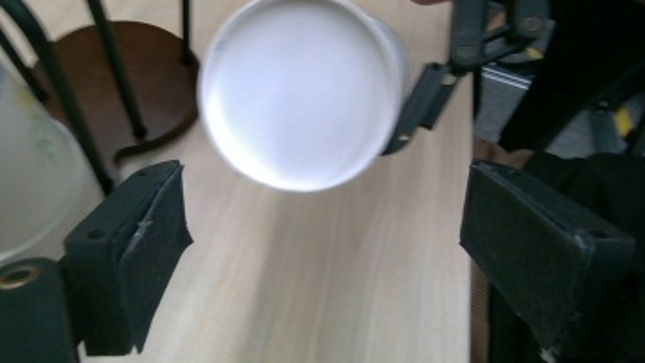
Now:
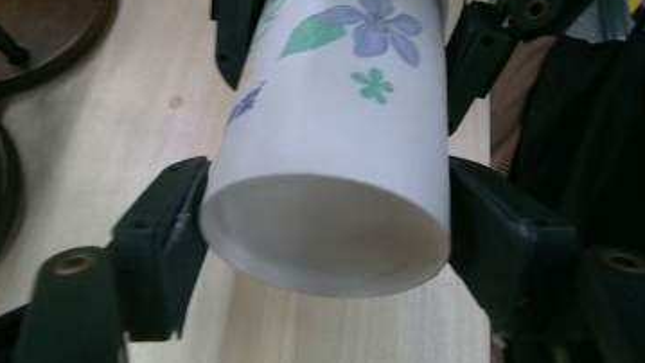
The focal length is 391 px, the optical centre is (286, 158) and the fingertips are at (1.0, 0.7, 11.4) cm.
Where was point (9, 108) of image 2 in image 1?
[125, 166]
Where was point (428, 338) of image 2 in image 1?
out of view
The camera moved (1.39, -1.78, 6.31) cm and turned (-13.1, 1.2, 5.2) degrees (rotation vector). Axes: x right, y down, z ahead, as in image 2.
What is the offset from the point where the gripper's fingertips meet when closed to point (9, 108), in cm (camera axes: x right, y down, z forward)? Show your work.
In image 1: (125, 166)
Lens distortion: small
Without the rotation = (125, 166) rotated by (13.1, -1.2, -5.2) degrees = (110, 91)
Shift in x = 110 - 9 = 101 px
Pixels from centre = 110 - 286 = -176 px
Depth = (focal length * move right - pixels from centre * move ahead) / shift = (391 * 1.39 - (-176) * 6.31) / 101 = (543.49 - (-1110.56)) / 101 = 1654.05 / 101 = 16.4 cm
Right of the camera = (x - centre x) * depth / focal length = (9 - 286) * 16.4 / 391 = -11.6 cm
Down from the camera = (y - centre y) * depth / focal length = (108 - 158) * 16.4 / 391 = -2.1 cm
Offset = (right, down, depth) - fingertips = (-11.6, -2.1, 16.4) - (1.0, 0.7, 11.4) = (-12.6, -2.8, 5.0) cm
If I closed now, would that point be between the fingertips? no
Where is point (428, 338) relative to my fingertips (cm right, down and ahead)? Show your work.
In image 1: out of view, so can't triangulate
Depth by eye ≈ 15.7 cm
Right of the camera = (x - centre x) * depth / focal length = (428 - 286) * 15.7 / 391 = 5.7 cm
Down from the camera = (y - centre y) * depth / focal length = (338 - 158) * 15.7 / 391 = 7.2 cm
Offset = (right, down, depth) - fingertips = (5.7, 7.2, 15.7) - (1.0, 0.7, 11.4) = (4.7, 6.5, 4.3) cm
If I closed now, would that point be between the fingertips? no
